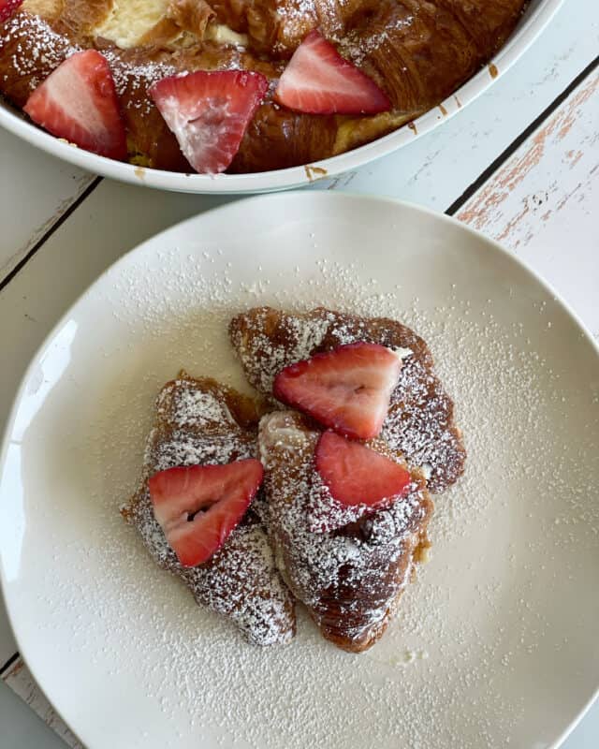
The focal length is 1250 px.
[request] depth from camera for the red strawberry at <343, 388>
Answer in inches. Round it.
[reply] around 20 inches
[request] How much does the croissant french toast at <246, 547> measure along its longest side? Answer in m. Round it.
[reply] around 0.11 meters
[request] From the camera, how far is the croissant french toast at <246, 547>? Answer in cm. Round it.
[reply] around 51 centimeters
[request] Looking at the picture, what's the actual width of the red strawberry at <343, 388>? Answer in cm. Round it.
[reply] around 4 centimeters
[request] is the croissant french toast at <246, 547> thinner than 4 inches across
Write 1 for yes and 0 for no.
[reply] 1
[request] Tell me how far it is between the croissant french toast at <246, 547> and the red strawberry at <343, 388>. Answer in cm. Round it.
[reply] around 8 centimeters
